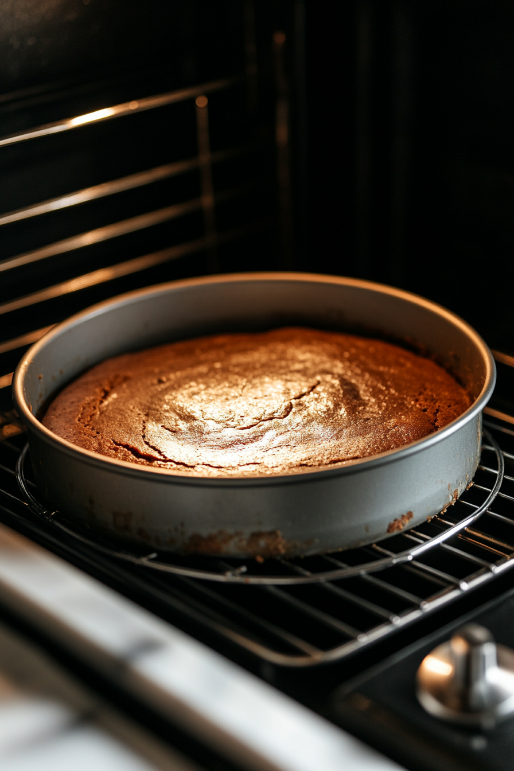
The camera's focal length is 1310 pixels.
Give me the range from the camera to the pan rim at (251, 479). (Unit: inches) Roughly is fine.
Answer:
24 in
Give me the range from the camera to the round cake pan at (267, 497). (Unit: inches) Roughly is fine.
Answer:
25 in
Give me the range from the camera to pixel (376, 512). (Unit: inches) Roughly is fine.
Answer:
25 in
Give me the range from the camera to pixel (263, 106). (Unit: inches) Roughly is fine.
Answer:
36 in
